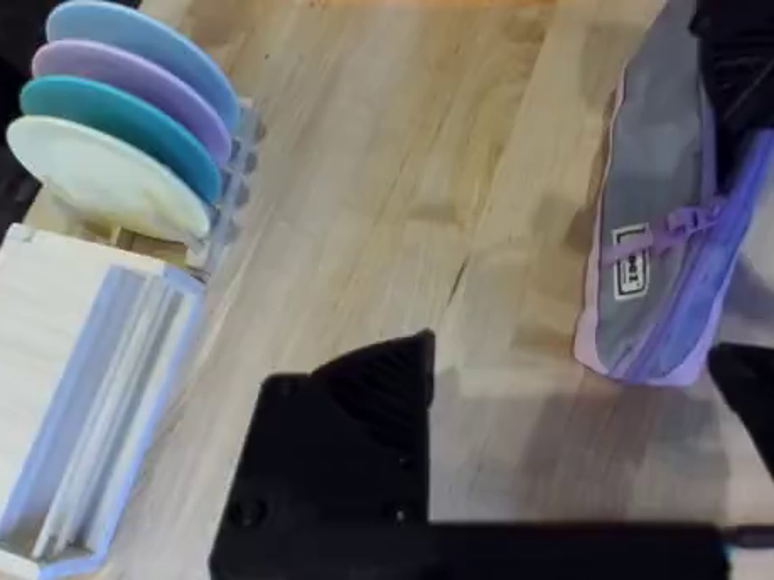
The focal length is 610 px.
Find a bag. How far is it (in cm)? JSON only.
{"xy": [673, 220], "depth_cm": 28.5}
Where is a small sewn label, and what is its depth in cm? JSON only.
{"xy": [633, 267], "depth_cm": 31.6}
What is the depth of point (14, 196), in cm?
153.1
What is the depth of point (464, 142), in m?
0.42
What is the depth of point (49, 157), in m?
0.35
